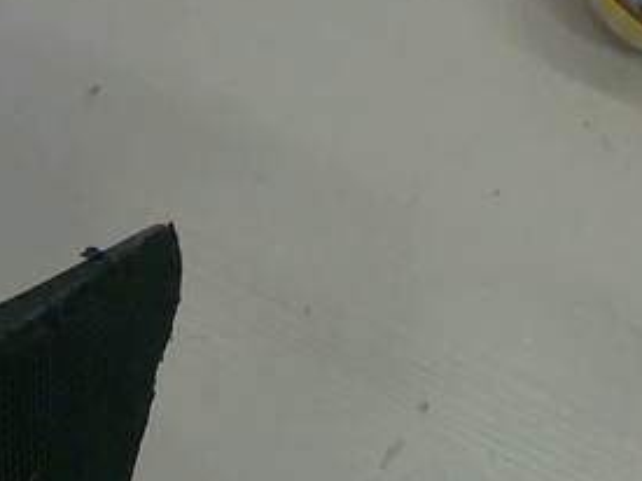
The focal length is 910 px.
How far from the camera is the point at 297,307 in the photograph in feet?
1.273

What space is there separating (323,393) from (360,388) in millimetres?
15

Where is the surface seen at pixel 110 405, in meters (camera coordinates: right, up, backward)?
(-0.028, -0.022, -0.135)

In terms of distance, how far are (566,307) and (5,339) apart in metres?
0.321

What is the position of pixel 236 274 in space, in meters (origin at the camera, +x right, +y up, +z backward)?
(-0.033, -0.013, -0.390)

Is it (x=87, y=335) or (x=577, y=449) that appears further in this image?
(x=577, y=449)

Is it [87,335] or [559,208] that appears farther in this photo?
[559,208]

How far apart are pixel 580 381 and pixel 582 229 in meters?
0.069

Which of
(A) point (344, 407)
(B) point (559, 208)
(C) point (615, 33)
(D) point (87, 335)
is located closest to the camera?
(D) point (87, 335)

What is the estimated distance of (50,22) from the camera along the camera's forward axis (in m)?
0.413

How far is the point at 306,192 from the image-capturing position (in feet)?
1.318

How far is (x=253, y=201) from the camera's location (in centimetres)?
39.8

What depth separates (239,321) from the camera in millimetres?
385

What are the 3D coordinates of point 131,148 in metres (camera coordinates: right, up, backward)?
(-0.078, 0.040, -0.401)

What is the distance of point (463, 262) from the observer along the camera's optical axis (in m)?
0.399

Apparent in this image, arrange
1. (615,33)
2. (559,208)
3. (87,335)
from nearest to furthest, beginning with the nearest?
(87,335)
(559,208)
(615,33)

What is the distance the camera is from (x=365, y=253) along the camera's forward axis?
0.397m

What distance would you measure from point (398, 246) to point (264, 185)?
63 millimetres

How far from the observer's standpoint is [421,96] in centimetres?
41.8

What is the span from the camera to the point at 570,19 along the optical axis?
437 millimetres

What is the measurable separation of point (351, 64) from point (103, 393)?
30.7cm

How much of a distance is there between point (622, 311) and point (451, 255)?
0.081 meters

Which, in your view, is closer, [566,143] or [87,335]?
[87,335]
